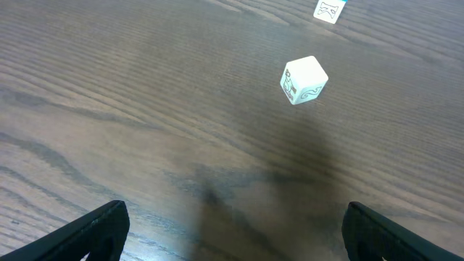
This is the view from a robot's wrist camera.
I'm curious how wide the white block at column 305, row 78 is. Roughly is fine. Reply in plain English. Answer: From the image, the width of the white block at column 305, row 78 is estimated at 4 cm.
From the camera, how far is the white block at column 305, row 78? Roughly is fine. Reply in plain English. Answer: From the viewpoint of this photo, the white block at column 305, row 78 is 21 cm away.
